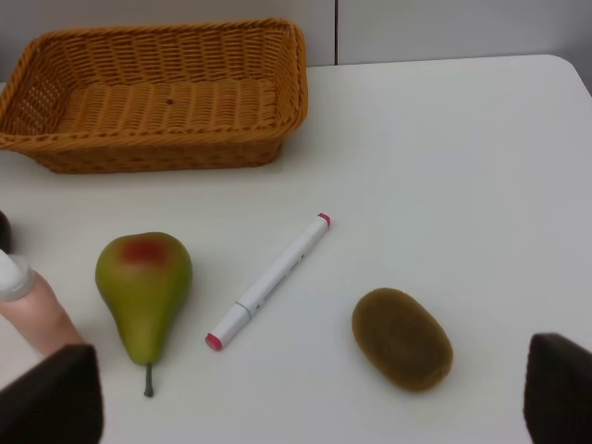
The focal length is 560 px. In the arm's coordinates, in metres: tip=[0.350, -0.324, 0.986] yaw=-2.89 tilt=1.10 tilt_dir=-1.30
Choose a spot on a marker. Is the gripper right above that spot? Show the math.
Marker: at (268, 280)
Spot straight below the gripper: below the image
Gap right in the image ≈ -0.033 m
Gap up in the image ≈ 0.202 m
Image right, in the arm's axes = (cos(yaw), sin(yaw)) = (cos(-2.89), sin(-2.89)) = (-0.969, -0.249)
Image up, in the arm's axes = (-sin(yaw), cos(yaw)) = (0.249, -0.969)
Move = gap right × image right + gap up × image up = -0.033 × (-0.969, -0.249) + 0.202 × (0.249, -0.969) = (0.082, -0.188) m
Target = tip + move = (0.350, -0.324) + (0.082, -0.188) = (0.432, -0.512) m
Length of the move = √(0.082² + (-0.188)²) = 0.205 m
Lined up (within 0.02 m)? 0.205 ≥ 0.02, so no
